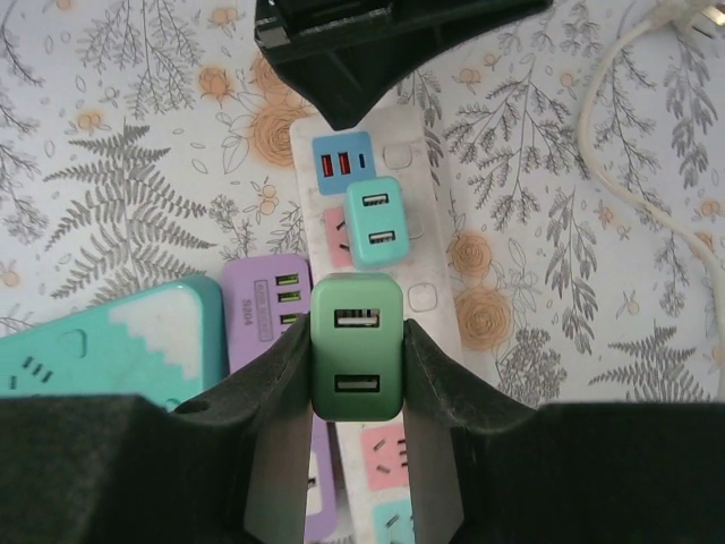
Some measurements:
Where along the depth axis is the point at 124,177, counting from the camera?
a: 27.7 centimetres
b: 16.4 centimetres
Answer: a: 27.7 centimetres
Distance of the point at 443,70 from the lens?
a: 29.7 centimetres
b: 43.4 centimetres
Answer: a: 29.7 centimetres
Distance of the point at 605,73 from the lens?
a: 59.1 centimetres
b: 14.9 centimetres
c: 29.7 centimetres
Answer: c: 29.7 centimetres
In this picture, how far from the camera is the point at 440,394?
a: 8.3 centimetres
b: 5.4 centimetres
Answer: a: 8.3 centimetres
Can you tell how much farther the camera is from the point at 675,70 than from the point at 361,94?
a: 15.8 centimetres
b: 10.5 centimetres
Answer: b: 10.5 centimetres
